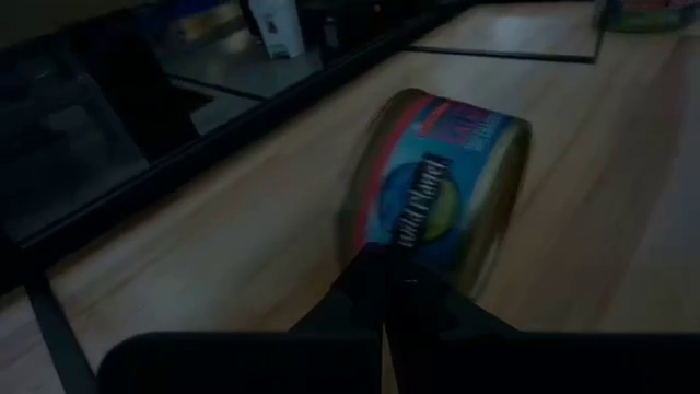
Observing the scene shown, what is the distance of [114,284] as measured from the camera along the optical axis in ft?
0.690

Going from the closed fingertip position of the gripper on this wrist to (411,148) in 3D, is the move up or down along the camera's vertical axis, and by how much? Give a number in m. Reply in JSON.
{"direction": "up", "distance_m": 0.036}

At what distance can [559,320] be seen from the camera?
142 millimetres

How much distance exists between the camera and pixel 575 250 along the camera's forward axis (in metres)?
0.166

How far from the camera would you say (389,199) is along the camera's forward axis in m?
0.118

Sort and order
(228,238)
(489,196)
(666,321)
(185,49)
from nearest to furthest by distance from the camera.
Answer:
(489,196)
(666,321)
(228,238)
(185,49)

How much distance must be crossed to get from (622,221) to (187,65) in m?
3.982

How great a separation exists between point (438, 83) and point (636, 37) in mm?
190

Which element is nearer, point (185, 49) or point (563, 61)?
point (563, 61)

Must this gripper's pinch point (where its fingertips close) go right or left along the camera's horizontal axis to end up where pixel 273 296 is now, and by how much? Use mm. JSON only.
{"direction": "left", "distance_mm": 50}

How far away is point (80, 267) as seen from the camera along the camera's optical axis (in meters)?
0.228

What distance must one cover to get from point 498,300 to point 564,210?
2.72 inches

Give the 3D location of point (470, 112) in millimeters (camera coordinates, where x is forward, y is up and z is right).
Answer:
(125, 31, 42)

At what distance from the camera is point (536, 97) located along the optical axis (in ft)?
0.919

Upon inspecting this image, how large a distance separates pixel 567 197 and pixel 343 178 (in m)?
0.136

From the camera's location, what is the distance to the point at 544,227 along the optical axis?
0.180 metres

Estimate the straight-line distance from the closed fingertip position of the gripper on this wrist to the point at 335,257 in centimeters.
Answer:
8.6

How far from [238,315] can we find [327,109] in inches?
8.68

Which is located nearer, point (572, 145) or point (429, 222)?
point (429, 222)

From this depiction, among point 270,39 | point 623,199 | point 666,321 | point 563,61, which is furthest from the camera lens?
point 270,39

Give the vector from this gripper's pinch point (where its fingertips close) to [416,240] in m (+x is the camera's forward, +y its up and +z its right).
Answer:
(0.004, 0.006, 0.010)

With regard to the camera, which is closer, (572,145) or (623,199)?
(623,199)

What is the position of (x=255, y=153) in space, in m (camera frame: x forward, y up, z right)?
(0.301, 0.039, -0.082)

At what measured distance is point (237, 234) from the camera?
0.223 metres

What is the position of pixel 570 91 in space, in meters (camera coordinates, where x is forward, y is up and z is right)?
(0.278, 0.086, 0.173)

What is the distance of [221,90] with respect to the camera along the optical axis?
8.887 feet

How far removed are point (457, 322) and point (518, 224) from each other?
0.466 feet
